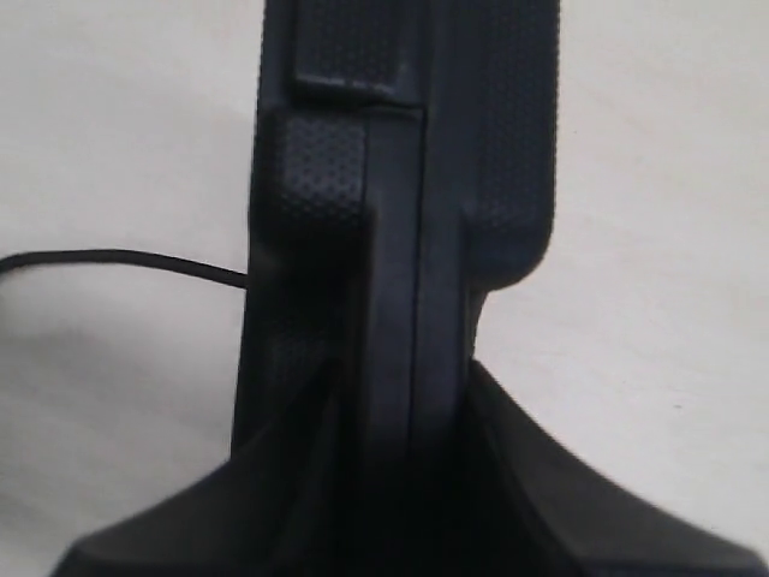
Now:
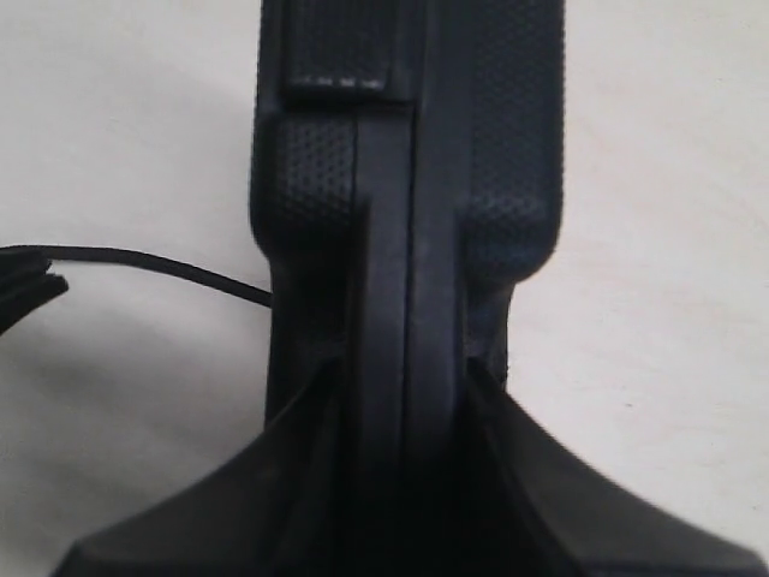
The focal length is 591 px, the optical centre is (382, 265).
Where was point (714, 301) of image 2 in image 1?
out of view
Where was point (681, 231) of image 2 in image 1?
[758, 215]
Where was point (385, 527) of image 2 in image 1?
moved
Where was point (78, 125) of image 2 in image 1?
[126, 166]
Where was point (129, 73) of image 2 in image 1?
[168, 115]
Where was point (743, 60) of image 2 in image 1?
out of view
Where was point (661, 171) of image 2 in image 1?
[728, 151]
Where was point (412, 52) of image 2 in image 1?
moved
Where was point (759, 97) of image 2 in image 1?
out of view
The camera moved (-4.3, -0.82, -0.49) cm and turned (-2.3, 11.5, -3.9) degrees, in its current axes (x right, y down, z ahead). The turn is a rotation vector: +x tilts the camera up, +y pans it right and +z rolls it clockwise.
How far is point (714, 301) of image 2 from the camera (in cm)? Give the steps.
In image 1: out of view, so can't triangulate
Depth ~ 35.2 cm
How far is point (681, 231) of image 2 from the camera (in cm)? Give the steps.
In image 1: (758, 215)
Lens distortion: small
Corrected for the turn = (758, 215) rotated by (2.3, -11.5, 3.9) degrees = (612, 217)
Shift in x = 612 - 681 = -69 px
Pixels from centre = 612 - 382 = 230 px
Depth = (focal length * move right - pixels from centre * move ahead) / shift = (591 * (-4.3) - 230 * (-0.49)) / (-69) = (-2541.3 - (-112.7)) / (-69) = -2428.6 / (-69) = 35.2 cm
